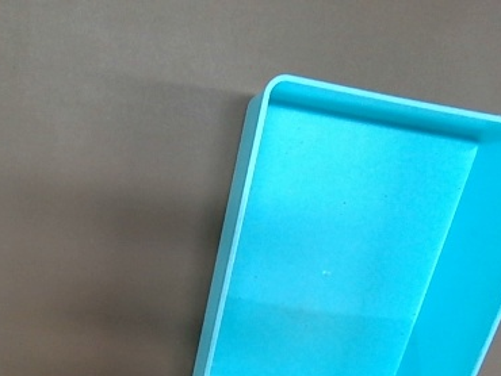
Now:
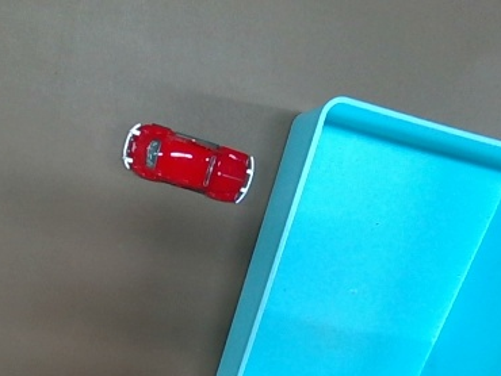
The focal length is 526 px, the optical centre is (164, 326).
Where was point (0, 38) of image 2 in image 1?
out of view
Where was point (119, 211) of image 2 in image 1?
[85, 205]
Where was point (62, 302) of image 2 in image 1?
[35, 299]
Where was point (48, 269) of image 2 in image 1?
[18, 267]
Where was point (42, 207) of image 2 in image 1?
[8, 205]
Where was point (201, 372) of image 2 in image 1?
[179, 363]
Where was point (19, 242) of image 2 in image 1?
out of view
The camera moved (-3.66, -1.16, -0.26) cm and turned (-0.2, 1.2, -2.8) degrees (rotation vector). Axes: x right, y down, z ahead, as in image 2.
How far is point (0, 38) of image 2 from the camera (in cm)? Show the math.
In image 1: out of view, so can't triangulate
Depth ≈ 43.3 cm
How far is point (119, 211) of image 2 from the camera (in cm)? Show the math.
In image 1: (85, 205)
Lens distortion: small
With the camera's turn undone = (85, 205) rotated by (0.2, -1.2, 2.8) degrees = (80, 199)
Shift in x = 80 − 119 = -39 px
Pixels from centre = 80 − 164 = -84 px
Depth = (focal length × move right − pixels from centre × move ahead) / shift = (526 × (-3.66) − (-84) × (-0.26)) / (-39) = (-1925.16 − 21.84) / (-39) = -1947 / (-39) = 49.9 cm
